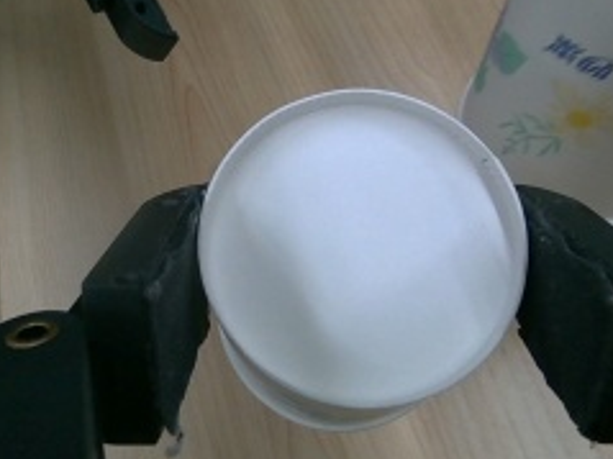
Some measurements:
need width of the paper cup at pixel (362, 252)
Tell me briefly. Edge to edge, the paper cup at pixel (362, 252) spans 2.0 in.
